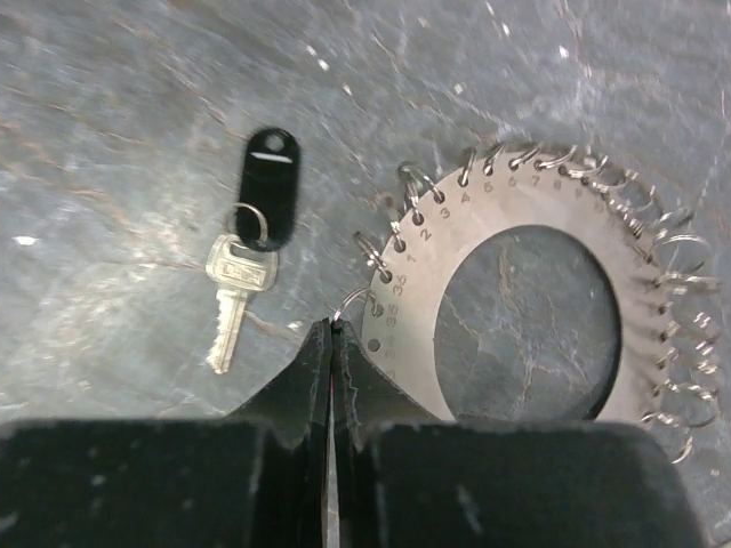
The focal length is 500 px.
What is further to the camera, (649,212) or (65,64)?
(649,212)

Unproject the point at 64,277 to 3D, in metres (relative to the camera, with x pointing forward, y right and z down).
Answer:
(0.178, -0.113, 0.001)

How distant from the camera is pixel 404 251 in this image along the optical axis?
0.646 ft

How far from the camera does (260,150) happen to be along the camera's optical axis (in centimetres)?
18.9

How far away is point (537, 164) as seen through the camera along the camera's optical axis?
20.4 centimetres

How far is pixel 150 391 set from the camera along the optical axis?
183mm

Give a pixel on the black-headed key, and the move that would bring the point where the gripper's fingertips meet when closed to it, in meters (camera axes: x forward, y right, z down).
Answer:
[267, 188], offset (0.040, -0.028, -0.050)

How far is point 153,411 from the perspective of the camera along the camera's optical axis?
0.18 meters

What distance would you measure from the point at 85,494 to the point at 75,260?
176mm

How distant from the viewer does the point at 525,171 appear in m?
0.20

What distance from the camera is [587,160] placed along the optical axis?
210 millimetres

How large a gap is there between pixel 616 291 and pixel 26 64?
0.25m

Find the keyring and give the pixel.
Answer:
(427, 274)

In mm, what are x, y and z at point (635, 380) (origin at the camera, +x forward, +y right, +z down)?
(211, 112, 45)

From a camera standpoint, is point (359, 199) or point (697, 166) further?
point (697, 166)

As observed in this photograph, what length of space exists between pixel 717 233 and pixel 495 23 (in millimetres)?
131

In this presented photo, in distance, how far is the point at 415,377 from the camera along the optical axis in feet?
0.64

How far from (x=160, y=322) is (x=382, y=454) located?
0.17 metres
